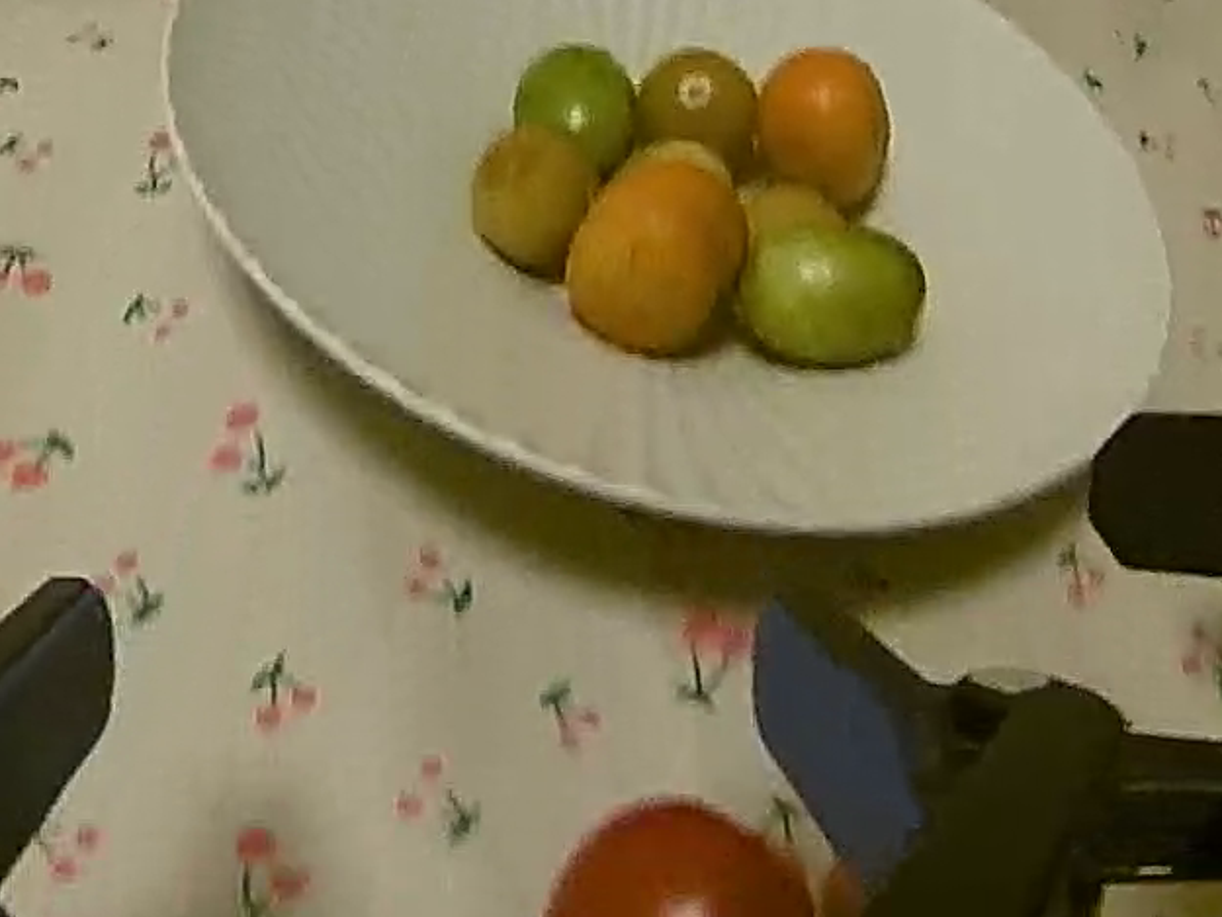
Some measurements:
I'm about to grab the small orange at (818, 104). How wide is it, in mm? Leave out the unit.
30
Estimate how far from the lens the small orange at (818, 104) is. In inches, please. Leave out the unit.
11.8
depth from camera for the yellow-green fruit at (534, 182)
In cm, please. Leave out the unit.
28.1
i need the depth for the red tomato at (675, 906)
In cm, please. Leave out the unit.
17.9
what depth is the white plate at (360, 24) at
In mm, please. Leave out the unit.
316
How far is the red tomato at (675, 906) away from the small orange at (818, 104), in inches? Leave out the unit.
6.9
